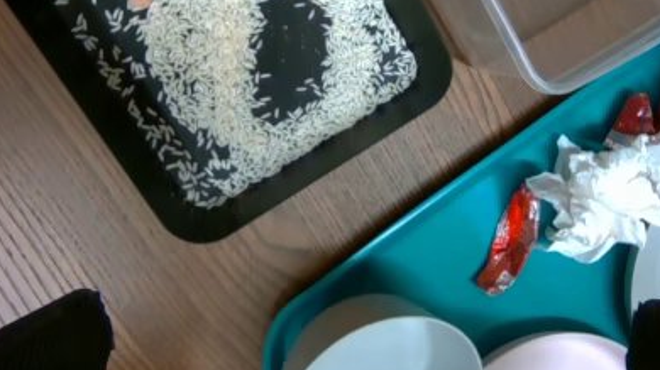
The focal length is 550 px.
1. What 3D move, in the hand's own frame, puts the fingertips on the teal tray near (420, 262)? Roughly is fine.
Move 0.03 meters to the right, 0.17 meters down and 0.22 meters forward.
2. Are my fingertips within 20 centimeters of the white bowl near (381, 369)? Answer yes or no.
No.
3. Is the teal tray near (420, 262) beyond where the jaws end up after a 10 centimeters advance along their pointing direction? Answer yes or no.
Yes.
